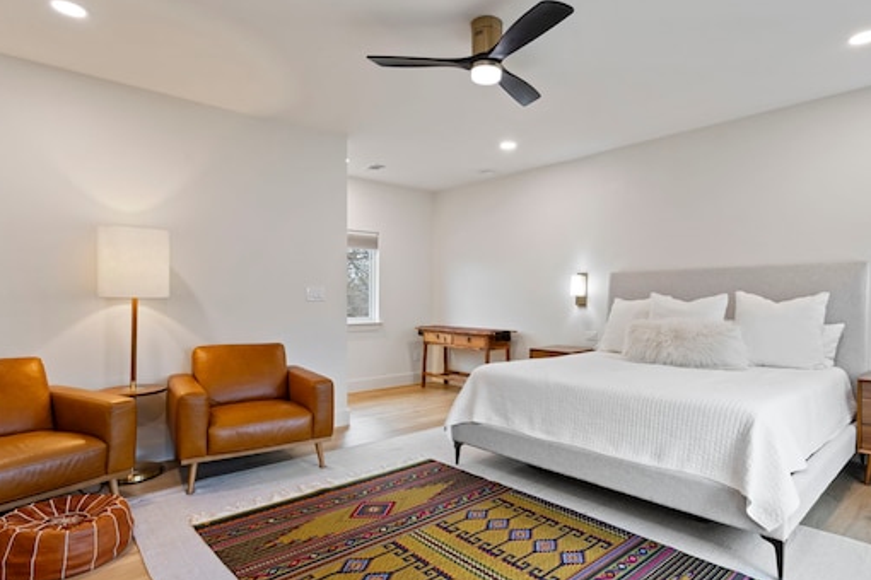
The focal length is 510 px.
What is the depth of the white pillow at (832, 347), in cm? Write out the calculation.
Endpoints: (838, 322), (825, 366)
True span ≈ 32.4 cm
Span in the image = sqrt((838 - 825)^2 + (366 - 322)^2) = 46 px
Depth = focal length * true span / span in the image = 510 * 32.4 / 46 = 359.2 cm
